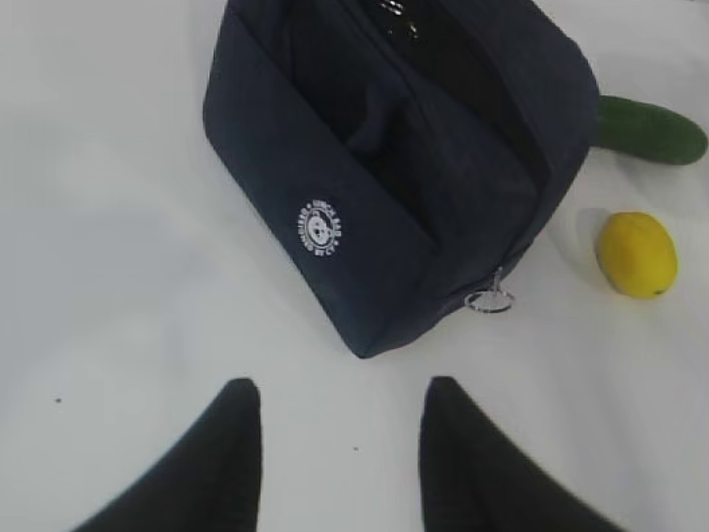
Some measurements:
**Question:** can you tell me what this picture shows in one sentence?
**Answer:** a dark navy lunch bag with a round white logo sits on a white surface, with a yellow lemon-like fruit and a green cucumber-like thing to its right and two dark gripper fingers at the bottom.

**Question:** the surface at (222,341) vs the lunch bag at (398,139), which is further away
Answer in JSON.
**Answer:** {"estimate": "surface at (222,341)"}

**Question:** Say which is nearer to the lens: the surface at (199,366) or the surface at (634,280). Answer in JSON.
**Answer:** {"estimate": "surface at (199,366)"}

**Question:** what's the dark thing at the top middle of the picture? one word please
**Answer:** bag

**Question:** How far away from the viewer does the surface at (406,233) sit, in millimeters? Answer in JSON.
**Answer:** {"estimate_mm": 329}

